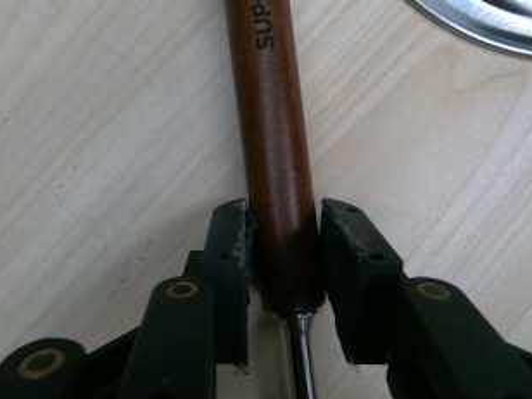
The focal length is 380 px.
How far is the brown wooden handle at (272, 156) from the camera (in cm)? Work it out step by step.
True span ≈ 1.5 cm
Edge pixels: (243, 160), (307, 152)
Span in pixels = √((307 − 243)² + (160 − 152)²) = 64 px
Distance = focal length × true span / span in pixels = 380 × 1.5 / 64 = 8.9 cm
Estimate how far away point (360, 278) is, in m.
0.072
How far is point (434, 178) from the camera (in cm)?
11.5
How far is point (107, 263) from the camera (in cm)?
11.6
